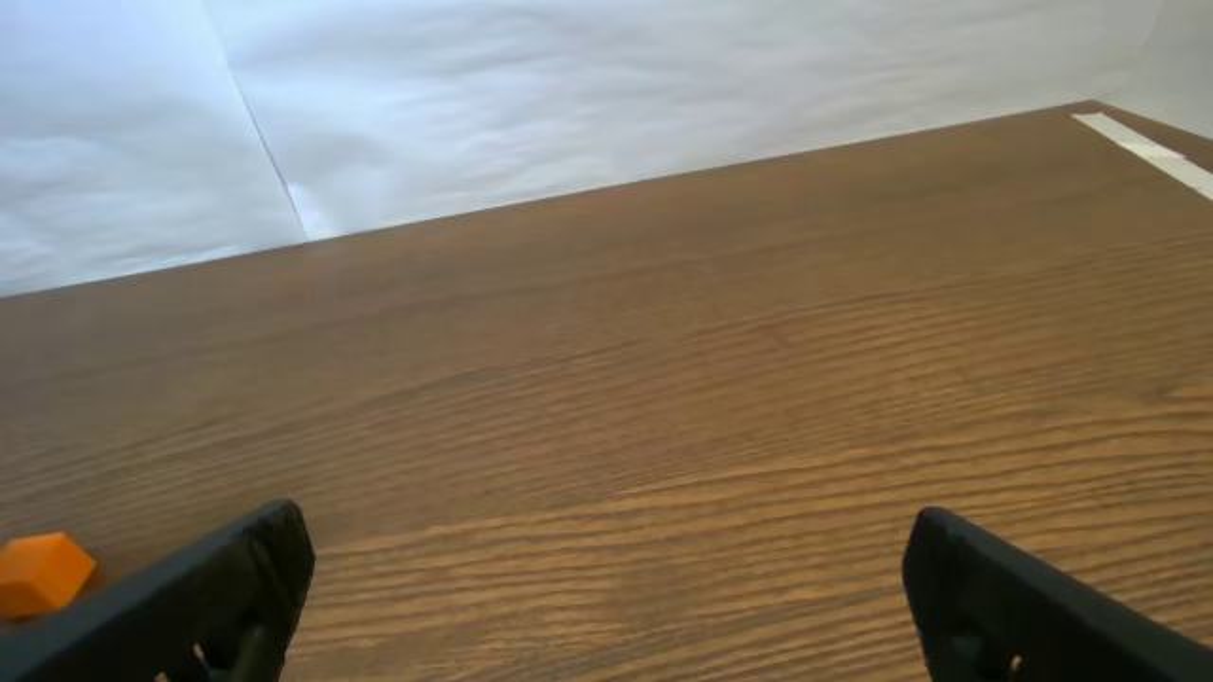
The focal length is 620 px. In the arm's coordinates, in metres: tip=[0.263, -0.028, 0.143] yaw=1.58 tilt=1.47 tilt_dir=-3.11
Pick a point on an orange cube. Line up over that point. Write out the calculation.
Orange cube: at (40, 573)
Where the gripper would land: below the picture
Error right in the picture ≈ -0.290 m
Error up in the picture ≈ 0.109 m
Picture right, in the arm's axes = (cos(yaw), sin(yaw)) = (cos(1.58), sin(1.58)) = (-0.009, 1.000)
Picture up, in the arm's axes = (-sin(yaw), cos(yaw)) = (-1.000, -0.009)
Move = error right * picture right + error up * picture up = -0.290 * (-0.009, 1.000) + 0.109 * (-1.000, -0.009) = (-0.106, -0.291) m
Goal = tip + move = (0.263, -0.028) + (-0.106, -0.291) = (0.157, -0.319) m
Distance to move = sqrt((-0.106)^2 + (-0.291)^2) = 0.310 m
Already lined up (within 0.02 m)? 0.310 >= 0.02, so no
